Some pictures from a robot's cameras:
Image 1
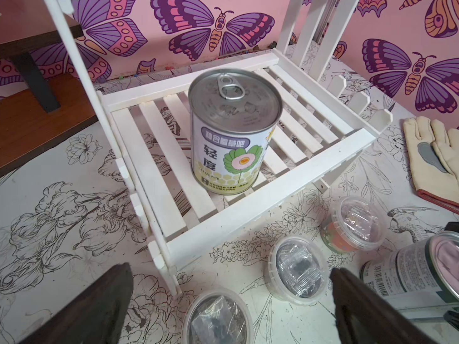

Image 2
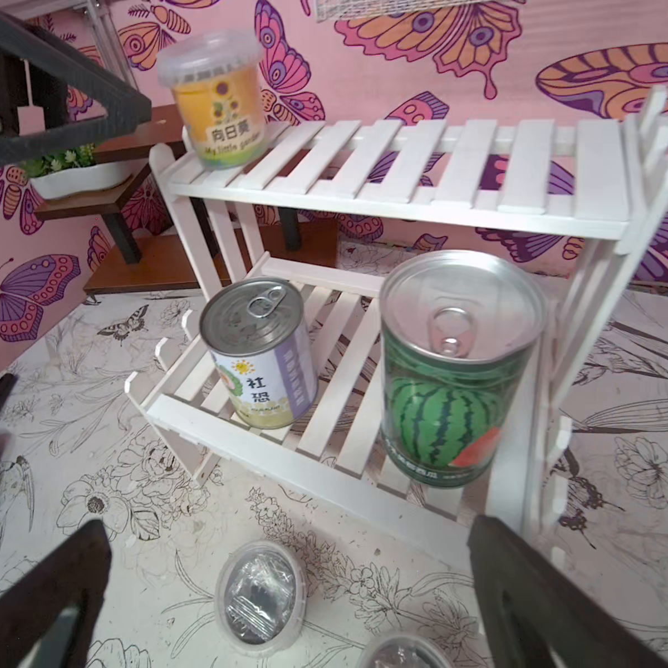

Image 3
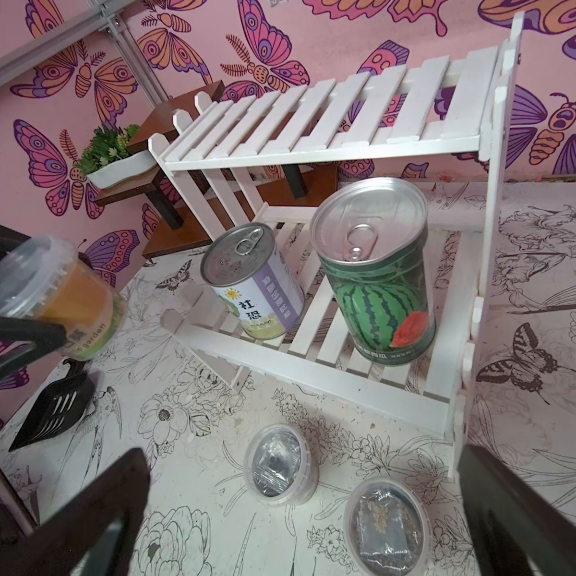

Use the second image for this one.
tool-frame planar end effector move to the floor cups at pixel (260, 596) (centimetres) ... 2.4 to the left, then 20.7 down
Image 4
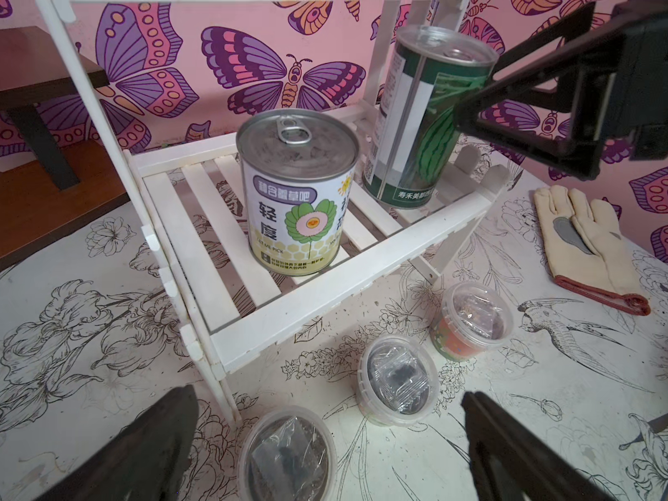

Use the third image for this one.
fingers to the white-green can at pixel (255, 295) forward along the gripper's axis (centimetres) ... 18.5
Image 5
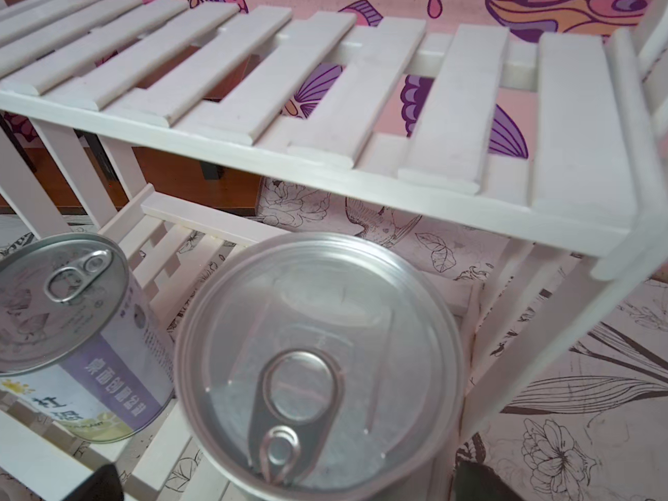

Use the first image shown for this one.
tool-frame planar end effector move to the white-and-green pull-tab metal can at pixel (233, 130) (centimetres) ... 0.2 to the right, then 3.9 up
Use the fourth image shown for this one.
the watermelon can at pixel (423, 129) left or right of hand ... right
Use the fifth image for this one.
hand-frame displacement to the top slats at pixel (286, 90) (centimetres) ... 0.2 to the left, then 9.1 up, then 7.0 forward
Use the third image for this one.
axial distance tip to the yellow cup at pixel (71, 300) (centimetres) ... 11.7
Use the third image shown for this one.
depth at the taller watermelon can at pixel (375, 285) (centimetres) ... 19.6
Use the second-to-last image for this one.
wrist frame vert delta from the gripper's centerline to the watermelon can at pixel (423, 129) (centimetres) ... 6.5 up
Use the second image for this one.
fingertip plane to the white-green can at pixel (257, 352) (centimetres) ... 14.3
